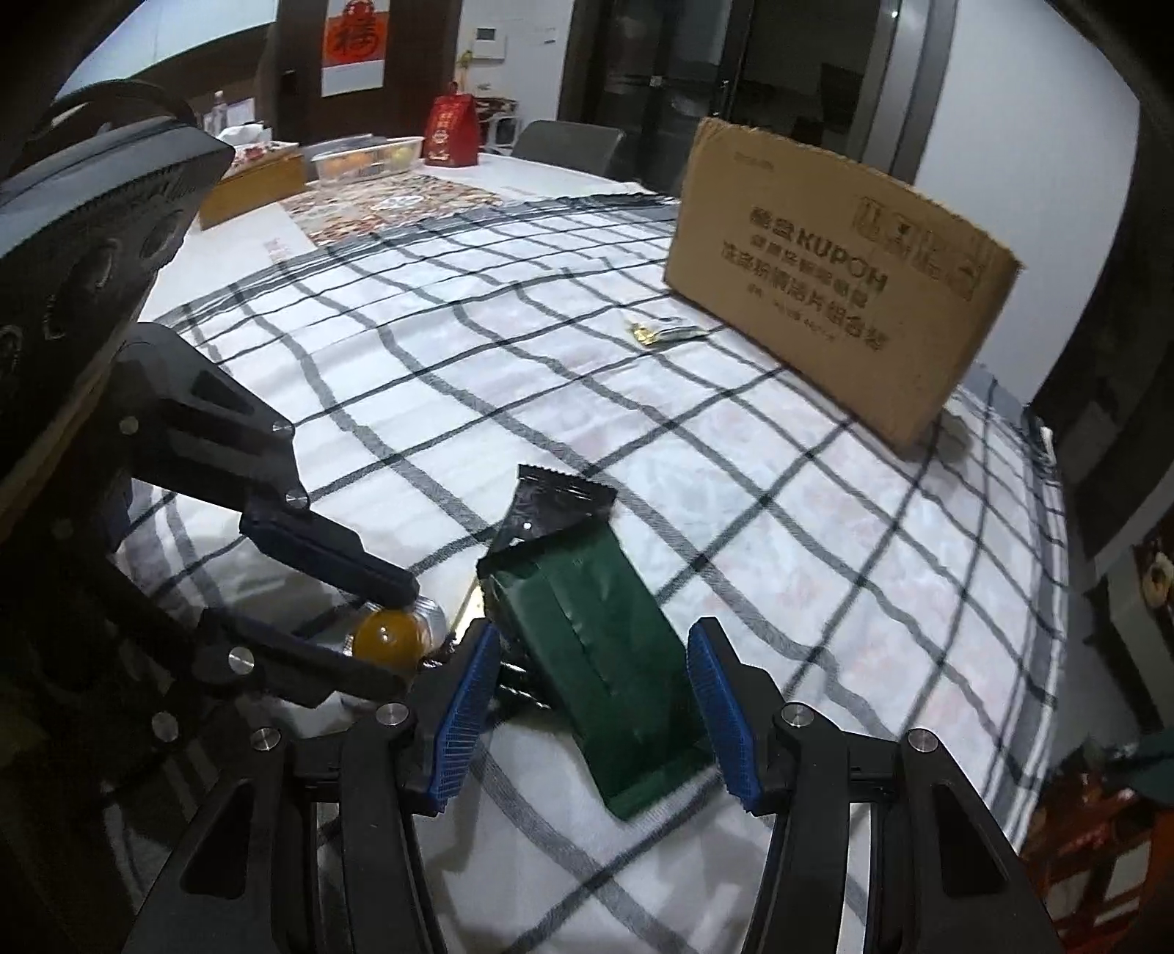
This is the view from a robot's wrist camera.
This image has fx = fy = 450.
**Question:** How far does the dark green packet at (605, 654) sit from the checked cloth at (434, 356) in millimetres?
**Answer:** 201 mm.

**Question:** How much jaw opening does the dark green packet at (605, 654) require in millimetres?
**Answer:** 42 mm.

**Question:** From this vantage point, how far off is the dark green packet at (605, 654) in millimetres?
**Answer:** 124 mm.

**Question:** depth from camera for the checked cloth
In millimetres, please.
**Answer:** 243 mm.

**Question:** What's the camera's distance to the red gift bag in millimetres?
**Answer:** 693 mm.

